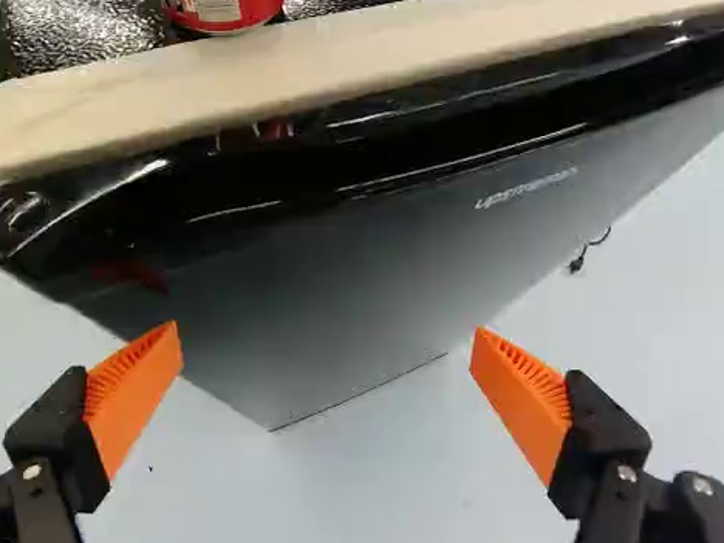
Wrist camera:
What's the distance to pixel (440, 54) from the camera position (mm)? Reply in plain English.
From the viewpoint of this photo, pixel (440, 54) is 165 millimetres away.
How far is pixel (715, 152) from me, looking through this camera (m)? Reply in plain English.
Looking through the camera, pixel (715, 152) is about 1.419 metres away.
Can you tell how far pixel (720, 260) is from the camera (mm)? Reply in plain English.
Pixel (720, 260) sits 1187 millimetres from the camera.
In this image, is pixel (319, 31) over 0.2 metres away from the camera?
no
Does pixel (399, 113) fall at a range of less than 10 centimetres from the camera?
no
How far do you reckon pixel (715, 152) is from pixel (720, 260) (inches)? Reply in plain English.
Between pixel (715, 152) and pixel (720, 260), the distance is 20.1 inches.
